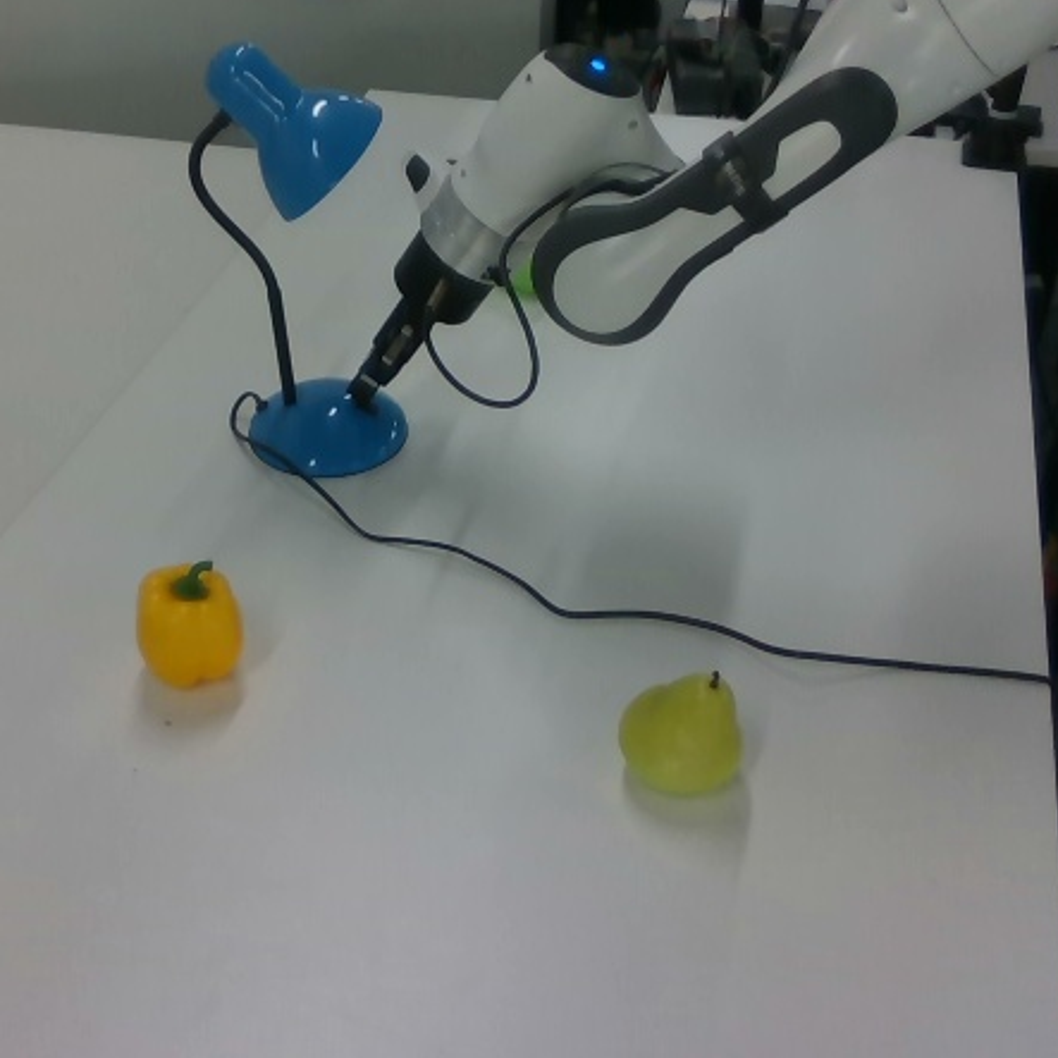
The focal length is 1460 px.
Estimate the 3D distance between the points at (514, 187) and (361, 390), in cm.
25.7
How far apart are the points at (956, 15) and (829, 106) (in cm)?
8.8
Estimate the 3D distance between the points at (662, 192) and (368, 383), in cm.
35.2
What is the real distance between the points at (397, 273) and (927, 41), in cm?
42.6
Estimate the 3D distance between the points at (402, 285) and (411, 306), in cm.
1.9
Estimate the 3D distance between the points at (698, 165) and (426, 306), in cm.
26.9
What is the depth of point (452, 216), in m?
1.089
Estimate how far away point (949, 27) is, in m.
0.884
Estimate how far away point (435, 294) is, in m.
1.133
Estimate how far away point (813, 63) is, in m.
0.912
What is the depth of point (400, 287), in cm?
115.0
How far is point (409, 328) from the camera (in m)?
1.160
